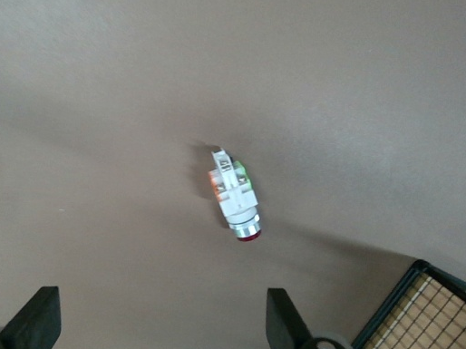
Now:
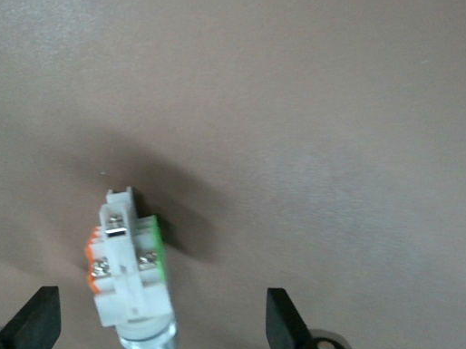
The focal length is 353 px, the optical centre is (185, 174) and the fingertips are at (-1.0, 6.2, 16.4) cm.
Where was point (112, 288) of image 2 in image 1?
[228, 196]
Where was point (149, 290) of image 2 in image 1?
[245, 194]
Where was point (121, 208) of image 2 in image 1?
[225, 157]
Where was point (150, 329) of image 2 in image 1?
[246, 217]
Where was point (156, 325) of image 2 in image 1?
[249, 214]
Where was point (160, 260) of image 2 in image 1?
[249, 179]
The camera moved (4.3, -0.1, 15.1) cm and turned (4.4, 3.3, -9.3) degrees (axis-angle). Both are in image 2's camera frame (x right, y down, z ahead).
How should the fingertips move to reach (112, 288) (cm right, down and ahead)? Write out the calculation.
In image 1: (228, 196)
Lens distortion: small
Without the rotation = (228, 196) rotated by (-4.4, -3.3, 9.3) degrees = (202, 228)
Disparity in x = 202 - 112 = 90 px
Pixels from centre = 202 - 185 = 17 px
Depth = (focal length · move right - pixels from centre · move ahead) / disparity = (353 · 4.3 - 17 · 15.1) / 90 = (1517.9 - 256.7) / 90 = 1261.2 / 90 = 14.0 cm
Right of the camera = (x - centre x) · depth / focal length = (112 - 185) · 14.0 / 353 = -2.9 cm
Down from the camera = (y - centre y) · depth / focal length = (288 - 174) · 14.0 / 353 = 4.5 cm
From the fingertips = (right, down, depth) - fingertips = (-2.9, 4.5, 14.0) - (-1.0, 6.2, 16.4) = (-1.9, -1.7, -2.4) cm
Between the fingers? no
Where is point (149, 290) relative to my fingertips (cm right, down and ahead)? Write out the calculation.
In image 1: (245, 194)
Lens distortion: small
Without the rotation = (245, 194) rotated by (-4.4, -3.3, 9.3) degrees = (219, 229)
Disparity in x = 219 - 149 = 70 px
Pixels from centre = 219 - 185 = 34 px
Depth = (focal length · move right - pixels from centre · move ahead) / disparity = (353 · 4.3 - 34 · 15.1) / 70 = (1517.9 - 513.4) / 70 = 1004.5 / 70 = 14.3 cm
Right of the camera = (x - centre x) · depth / focal length = (149 - 185) · 14.3 / 353 = -1.5 cm
Down from the camera = (y - centre y) · depth / focal length = (290 - 174) · 14.3 / 353 = 4.7 cm
From the fingertips = (right, down, depth) - fingertips = (-1.5, 4.7, 14.3) - (-1.0, 6.2, 16.4) = (-0.5, -1.5, -2.1) cm
Between the fingers? maybe
